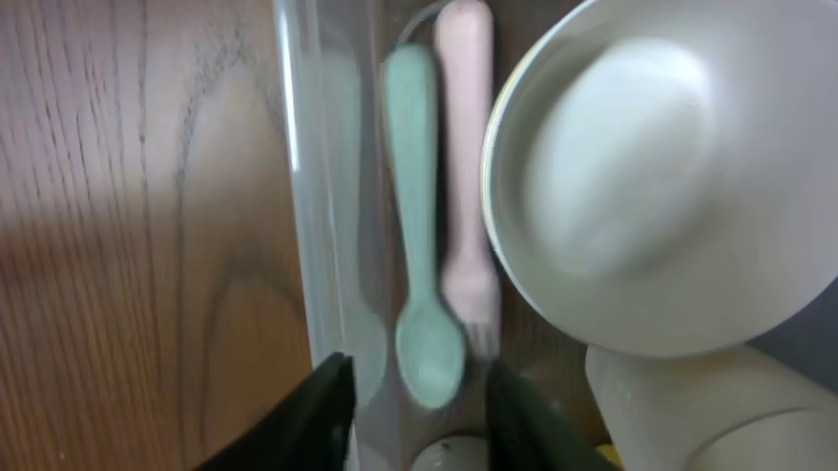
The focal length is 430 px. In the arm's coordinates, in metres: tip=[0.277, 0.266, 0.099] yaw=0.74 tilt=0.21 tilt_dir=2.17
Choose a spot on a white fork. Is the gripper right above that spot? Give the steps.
White fork: pixel (464, 21)
Spot straight below the gripper: (409, 254)
Gap right in the picture ≈ 0.022 m
Gap up in the picture ≈ 0.099 m
Picture right, in the arm's axes = (cos(yaw), sin(yaw)) = (cos(0.74), sin(0.74)) = (0.738, 0.674)
Picture up, in the arm's axes = (-sin(yaw), cos(yaw)) = (-0.674, 0.738)
Move = gap right · picture right + gap up · picture up = 0.022 · (0.738, 0.674) + 0.099 · (-0.674, 0.738) = (-0.050, 0.088) m
Goal = tip + move = (0.277, 0.266) + (-0.050, 0.088) = (0.227, 0.354) m
Distance to move = √((-0.050)² + 0.088²) = 0.101 m
Lined up (within 0.02 m)? 0.101 ≥ 0.02, so no
